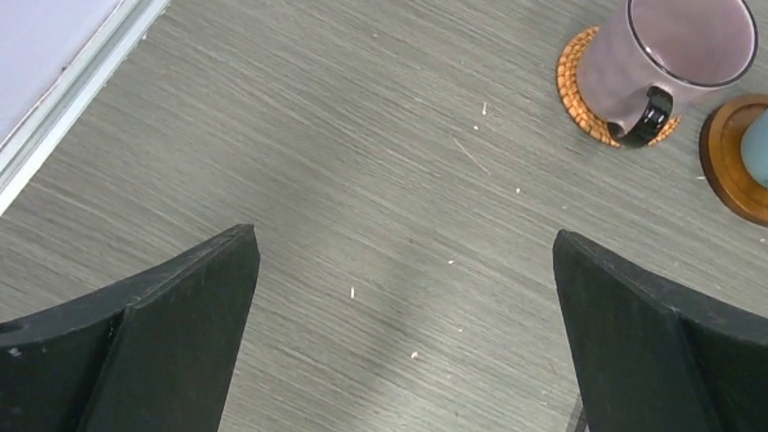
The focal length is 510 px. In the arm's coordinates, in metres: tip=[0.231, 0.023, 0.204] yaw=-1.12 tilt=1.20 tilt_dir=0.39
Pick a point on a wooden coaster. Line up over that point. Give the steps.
Wooden coaster: pixel (584, 117)
Going straight down, the gripper lands at: (361, 295)
Offset right in the picture ≈ 0.165 m
Offset up in the picture ≈ 0.134 m
Picture right, in the arm's axes = (cos(yaw), sin(yaw)) = (cos(-1.12), sin(-1.12)) = (0.436, -0.900)
Picture up, in the arm's axes = (-sin(yaw), cos(yaw)) = (0.900, 0.436)
Move = offset right · picture right + offset up · picture up = 0.165 · (0.436, -0.900) + 0.134 · (0.900, 0.436) = (0.193, -0.090) m
Goal = tip + move = (0.231, 0.023) + (0.193, -0.090) = (0.424, -0.067) m
Length of the move = √(0.193² + (-0.090)²) = 0.213 m
Lined up before moving (within 0.02 m)? 0.213 ≥ 0.02, so no
